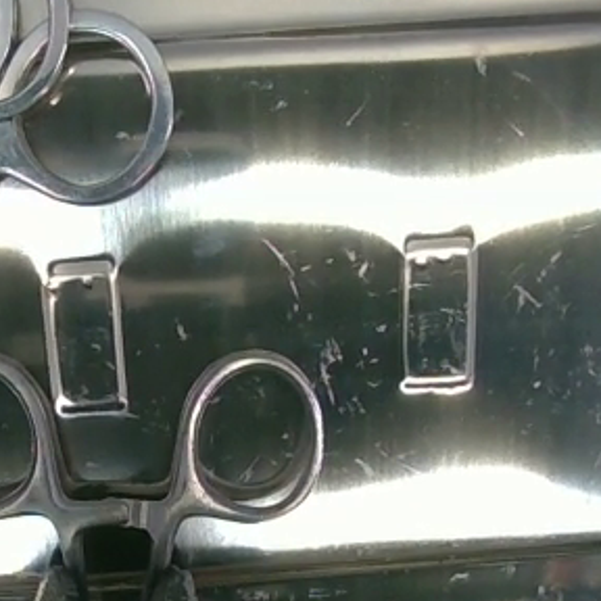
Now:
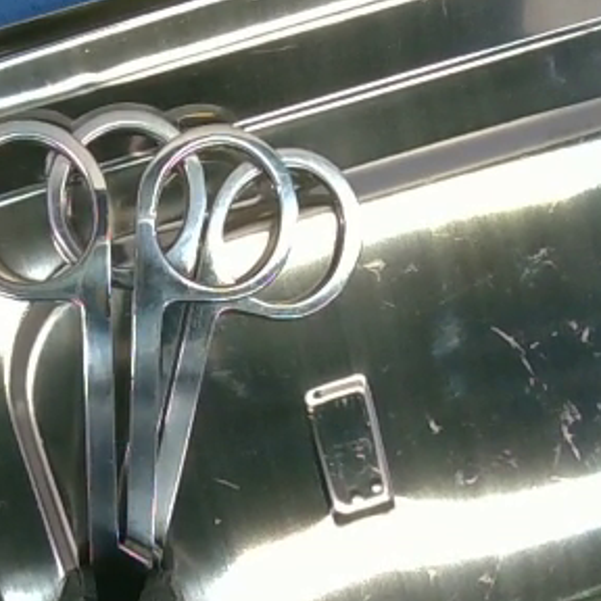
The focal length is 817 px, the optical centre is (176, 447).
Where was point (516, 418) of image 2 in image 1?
[273, 345]
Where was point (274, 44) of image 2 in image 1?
out of view
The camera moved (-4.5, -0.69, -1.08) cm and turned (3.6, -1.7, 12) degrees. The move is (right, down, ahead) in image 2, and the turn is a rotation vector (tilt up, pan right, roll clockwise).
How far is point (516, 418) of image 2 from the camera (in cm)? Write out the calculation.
Match in image 1: (273, 345)
Lens distortion: small
With the camera's turn undone = (273, 345) rotated by (-3.6, 1.7, -12) degrees = (279, 376)
Disparity in x = 279 − 516 = -237 px
Pixels from centre = 279 − 176 = 103 px
Depth = (focal length × move right − pixels from centre × move ahead) ÷ disparity = (817 × (-4.5) − 103 × (-1.08)) ÷ (-237) = (-3676.5 − (-111.24)) ÷ (-237) = -3565.26 ÷ (-237) = 15.0 cm
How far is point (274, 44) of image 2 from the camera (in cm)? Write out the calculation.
Match in image 1: out of view, so can't triangulate
Depth by eye ≈ 13.4 cm
